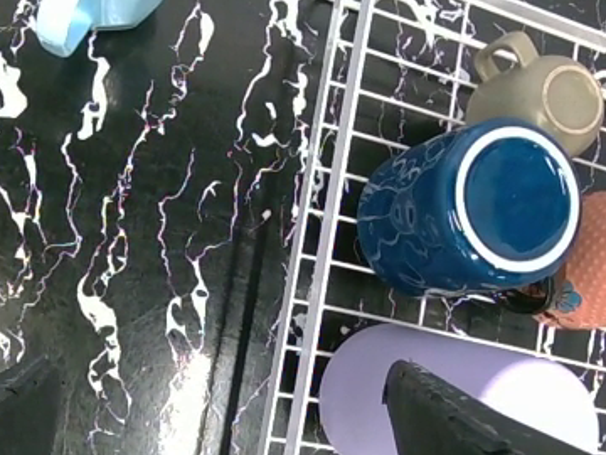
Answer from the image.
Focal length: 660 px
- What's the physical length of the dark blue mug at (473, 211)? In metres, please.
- 0.113 metres.
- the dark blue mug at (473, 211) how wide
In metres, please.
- 0.079 metres.
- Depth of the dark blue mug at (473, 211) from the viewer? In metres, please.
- 0.305 metres.
